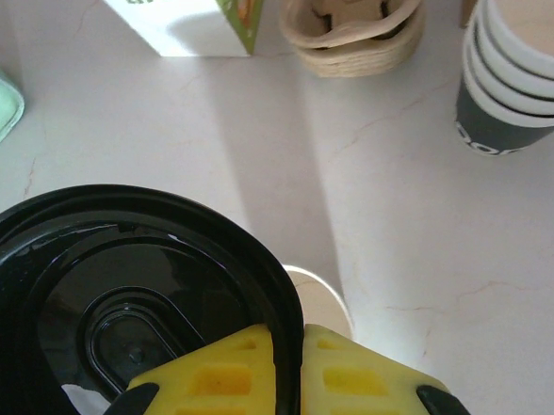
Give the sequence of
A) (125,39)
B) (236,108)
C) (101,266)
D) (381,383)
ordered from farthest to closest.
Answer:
(125,39) > (236,108) > (101,266) > (381,383)

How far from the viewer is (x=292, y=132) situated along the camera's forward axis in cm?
35.4

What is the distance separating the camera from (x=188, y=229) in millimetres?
81

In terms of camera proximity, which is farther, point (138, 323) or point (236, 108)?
point (236, 108)

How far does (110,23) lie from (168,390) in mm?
490

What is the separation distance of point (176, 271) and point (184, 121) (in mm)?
316

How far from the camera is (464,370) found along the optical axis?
0.923 ft

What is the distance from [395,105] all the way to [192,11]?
0.194m

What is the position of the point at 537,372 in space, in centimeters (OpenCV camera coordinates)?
(19.4, 12.3, 26.8)

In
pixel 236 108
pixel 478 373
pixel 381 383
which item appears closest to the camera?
pixel 381 383

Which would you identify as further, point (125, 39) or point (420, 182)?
point (125, 39)

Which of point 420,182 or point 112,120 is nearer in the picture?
point 420,182

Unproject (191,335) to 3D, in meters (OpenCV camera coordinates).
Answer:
(-0.024, 0.036, 0.104)

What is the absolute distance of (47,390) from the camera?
0.098m

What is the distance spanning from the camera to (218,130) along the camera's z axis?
1.239 feet

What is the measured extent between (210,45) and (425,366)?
1.153ft

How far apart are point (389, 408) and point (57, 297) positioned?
0.090m

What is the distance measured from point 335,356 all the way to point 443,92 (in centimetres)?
30.9

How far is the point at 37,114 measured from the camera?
452 millimetres

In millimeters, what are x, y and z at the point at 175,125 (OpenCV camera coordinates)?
(-107, -86, 393)

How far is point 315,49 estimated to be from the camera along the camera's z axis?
0.287m

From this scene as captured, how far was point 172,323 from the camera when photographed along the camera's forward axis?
0.341 feet

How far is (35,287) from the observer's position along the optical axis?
9.8 cm
